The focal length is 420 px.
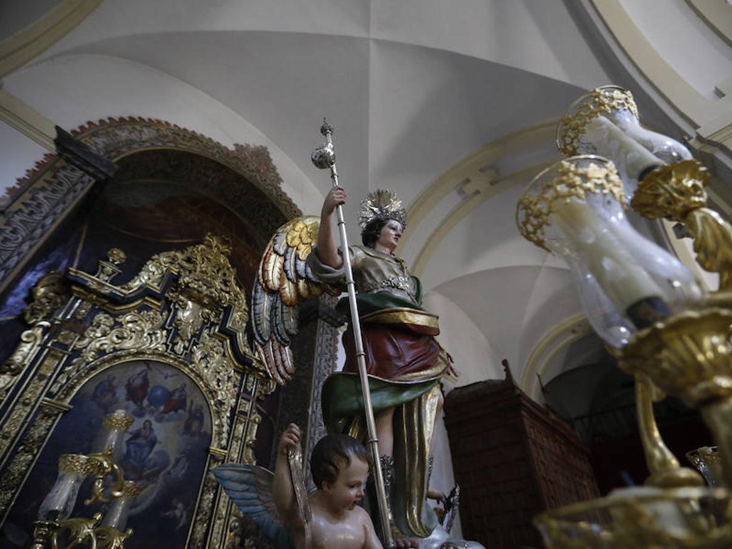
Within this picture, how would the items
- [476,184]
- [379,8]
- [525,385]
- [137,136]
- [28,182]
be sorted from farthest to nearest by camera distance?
1. [525,385]
2. [476,184]
3. [379,8]
4. [137,136]
5. [28,182]

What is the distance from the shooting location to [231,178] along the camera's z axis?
393 centimetres

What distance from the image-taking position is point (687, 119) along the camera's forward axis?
2610 mm

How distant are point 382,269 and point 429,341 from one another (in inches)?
13.8

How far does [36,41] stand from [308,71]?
88.5 inches

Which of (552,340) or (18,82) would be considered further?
(552,340)

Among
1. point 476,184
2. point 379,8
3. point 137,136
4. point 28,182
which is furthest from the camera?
point 476,184

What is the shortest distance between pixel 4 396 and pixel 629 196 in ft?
9.82

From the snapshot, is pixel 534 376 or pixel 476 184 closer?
pixel 476 184

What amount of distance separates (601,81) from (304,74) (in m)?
2.72

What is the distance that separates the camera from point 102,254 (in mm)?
3026

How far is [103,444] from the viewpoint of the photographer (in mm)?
2355

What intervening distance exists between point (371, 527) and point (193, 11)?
4.23 meters

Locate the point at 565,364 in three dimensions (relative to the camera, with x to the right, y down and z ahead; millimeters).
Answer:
(3919, 1769, 8245)

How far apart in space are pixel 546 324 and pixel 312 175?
16.0 ft

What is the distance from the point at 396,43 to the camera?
412 cm

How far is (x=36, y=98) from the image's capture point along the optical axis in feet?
9.37

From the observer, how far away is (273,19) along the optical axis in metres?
3.90

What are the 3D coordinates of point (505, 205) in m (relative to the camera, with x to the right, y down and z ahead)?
(1.75, -0.86, 5.24)

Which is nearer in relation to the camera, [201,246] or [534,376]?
[201,246]

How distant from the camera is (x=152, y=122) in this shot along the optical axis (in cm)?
350

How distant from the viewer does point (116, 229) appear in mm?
3210

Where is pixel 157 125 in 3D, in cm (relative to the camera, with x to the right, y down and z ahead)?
(-176, -125, 350)
